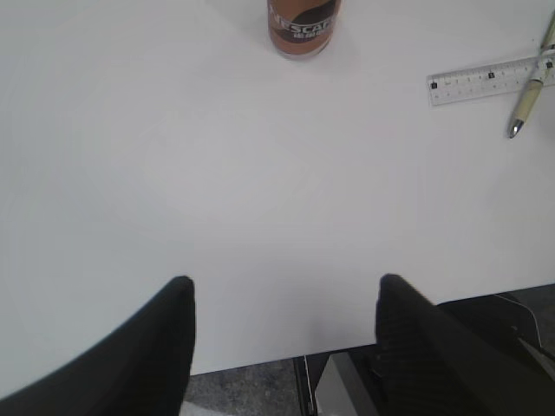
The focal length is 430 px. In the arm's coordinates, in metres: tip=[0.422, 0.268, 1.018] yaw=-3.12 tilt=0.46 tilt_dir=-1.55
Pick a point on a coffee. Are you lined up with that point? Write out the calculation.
Coffee: pixel (301, 23)
Where the gripper would land: (280, 256)
Offset right in the image: about 0.013 m
Offset up in the image: about 0.178 m
Image right, in the arm's axes = (cos(yaw), sin(yaw)) = (cos(-3.12), sin(-3.12)) = (-1.000, -0.022)
Image up, in the arm's axes = (-sin(yaw), cos(yaw)) = (0.022, -1.000)
Move = offset right * image right + offset up * image up = 0.013 * (-1.000, -0.022) + 0.178 * (0.022, -1.000) = (-0.009, -0.178) m
Goal = tip + move = (0.422, 0.268) + (-0.009, -0.178) = (0.413, 0.090) m
Distance to move = sqrt((-0.009)^2 + (-0.178)^2) = 0.178 m
Lined up (within 0.02 m)? 0.178 >= 0.02, so no
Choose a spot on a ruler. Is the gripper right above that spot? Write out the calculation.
Ruler: pixel (507, 77)
Where the gripper would land: (280, 256)
Offset right in the image: about 0.203 m
Offset up in the image: about 0.163 m
Image right, in the arm's axes = (cos(yaw), sin(yaw)) = (cos(-3.12), sin(-3.12)) = (-1.000, -0.022)
Image up, in the arm's axes = (-sin(yaw), cos(yaw)) = (0.022, -1.000)
Move = offset right * image right + offset up * image up = 0.203 * (-1.000, -0.022) + 0.163 * (0.022, -1.000) = (-0.199, -0.167) m
Goal = tip + move = (0.422, 0.268) + (-0.199, -0.167) = (0.223, 0.101) m
Distance to move = sqrt((-0.199)^2 + (-0.167)^2) = 0.260 m
Lined up (within 0.02 m)? 0.260 >= 0.02, so no
